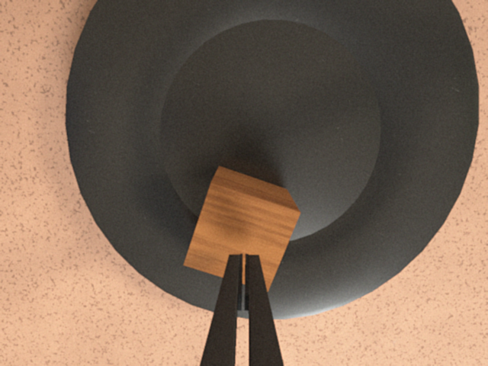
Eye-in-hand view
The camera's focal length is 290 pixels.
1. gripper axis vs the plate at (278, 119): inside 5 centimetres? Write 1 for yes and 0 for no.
0
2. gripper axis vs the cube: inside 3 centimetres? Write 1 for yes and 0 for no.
1
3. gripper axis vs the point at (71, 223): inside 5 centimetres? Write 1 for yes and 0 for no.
0
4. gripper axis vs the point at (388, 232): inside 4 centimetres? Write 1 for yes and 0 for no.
0
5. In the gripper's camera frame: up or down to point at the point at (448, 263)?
Down.
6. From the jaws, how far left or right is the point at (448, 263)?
Right: 13.6 centimetres.
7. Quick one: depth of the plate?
Approximately 16.8 centimetres.
